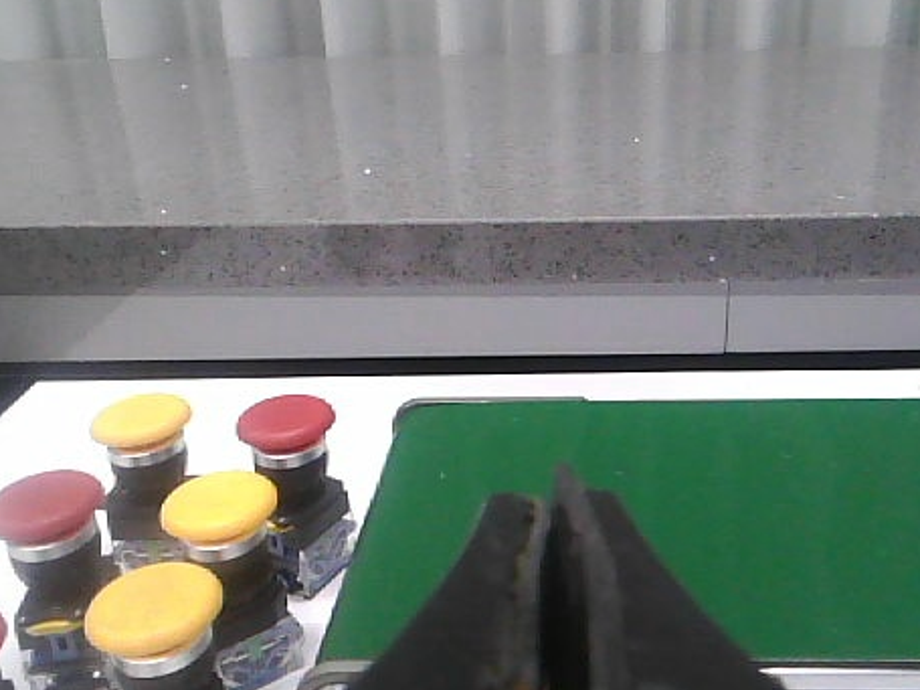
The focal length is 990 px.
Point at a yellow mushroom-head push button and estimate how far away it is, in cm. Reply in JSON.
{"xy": [219, 510], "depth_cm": 33.7}
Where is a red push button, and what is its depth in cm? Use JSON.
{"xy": [45, 506], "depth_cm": 34.1}
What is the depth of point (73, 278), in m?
0.578
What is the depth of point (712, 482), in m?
0.354
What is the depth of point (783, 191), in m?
0.592
